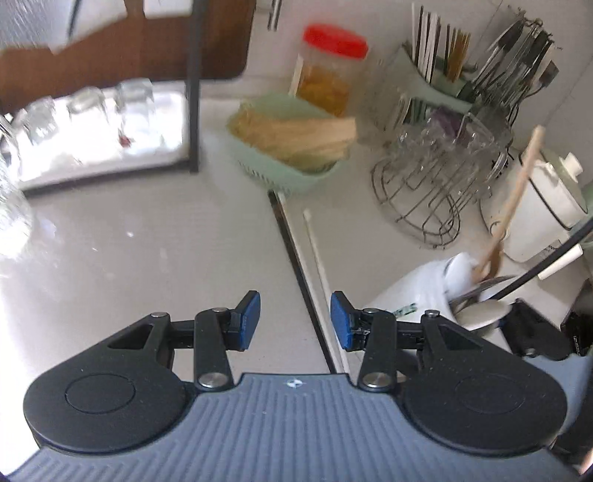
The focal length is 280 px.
Input: Between the green basket @ [293, 178] and the red-lidded jar @ [332, 71], what's the distance in inches? Answer in JSON.
Output: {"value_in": 6.9}
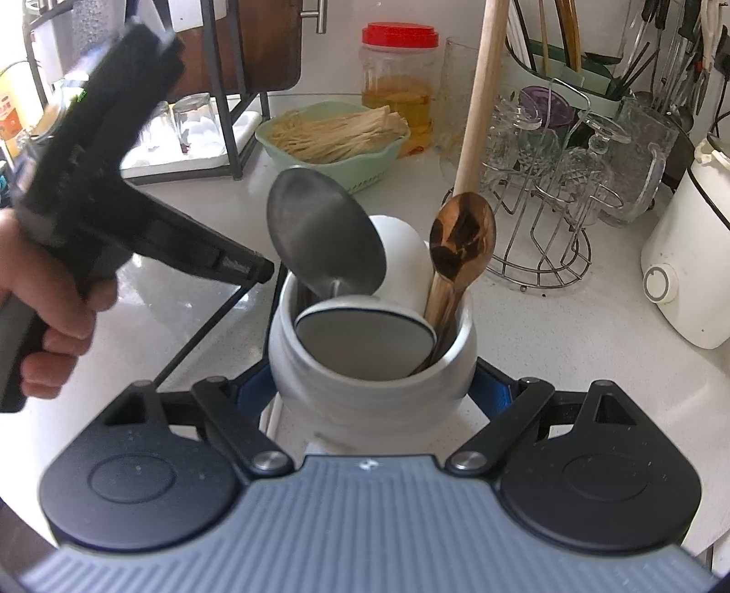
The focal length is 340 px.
Input: Between the black chopstick @ [201, 333] and the metal ladle @ [324, 237], what's the distance in inches? Answer in JSON.
Output: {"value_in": 7.6}
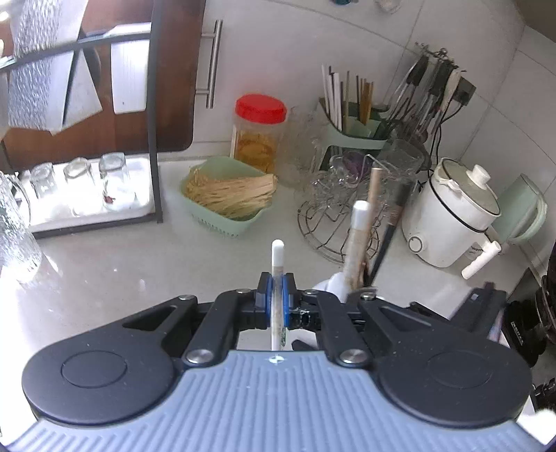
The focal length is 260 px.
Input: Between pixel [236, 27] and pixel [163, 200], what's the distance in inches? Answer in JSON.
Output: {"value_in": 13.0}
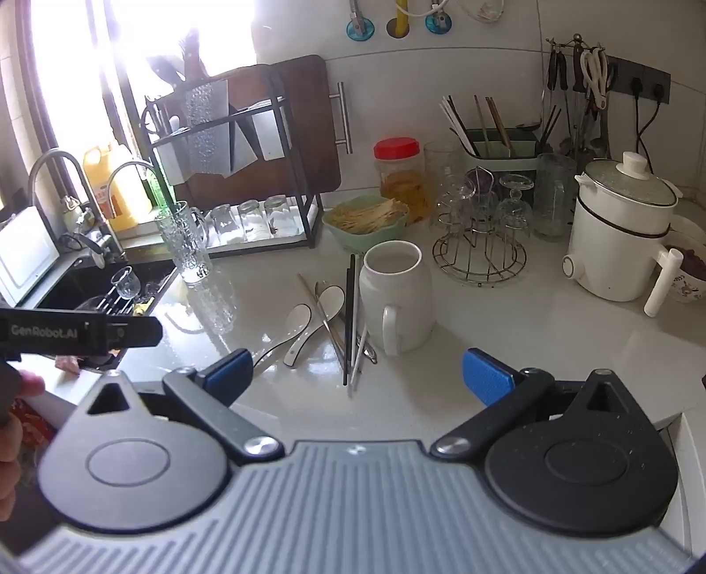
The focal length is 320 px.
Input: Between the white pot @ [618, 238] and the green chopstick holder @ [503, 149], what's the distance in inches? Answer in JSON.
Output: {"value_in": 11.9}
